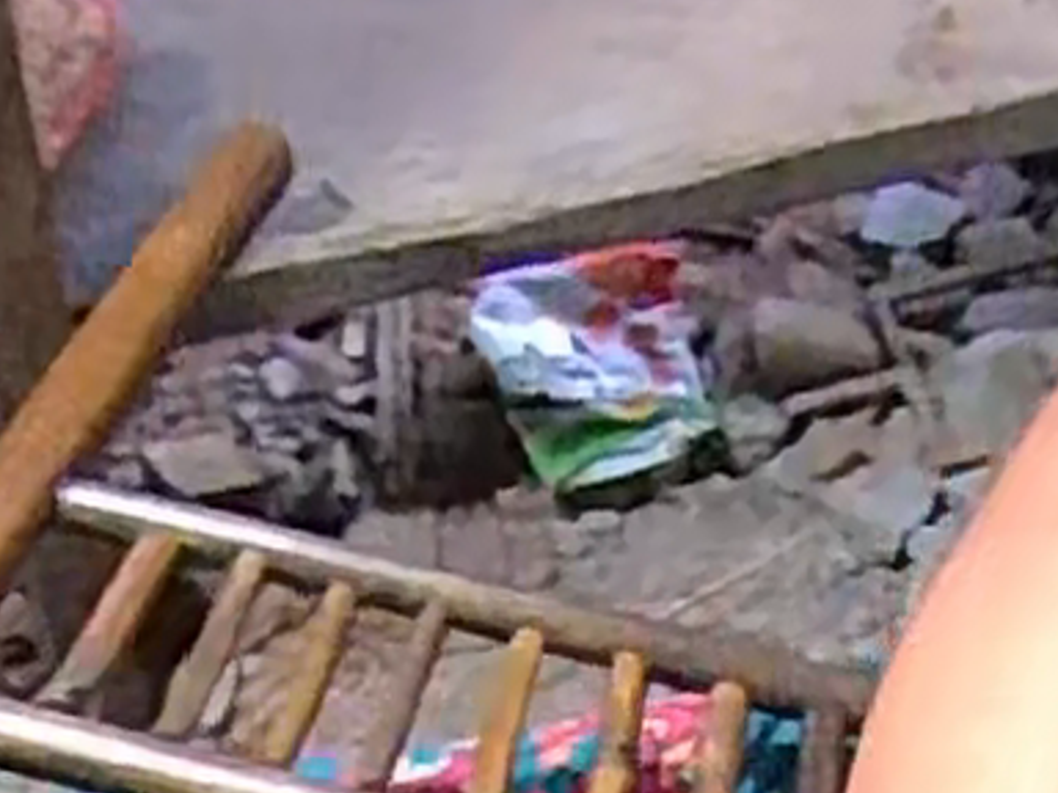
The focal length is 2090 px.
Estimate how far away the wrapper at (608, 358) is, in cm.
113.4
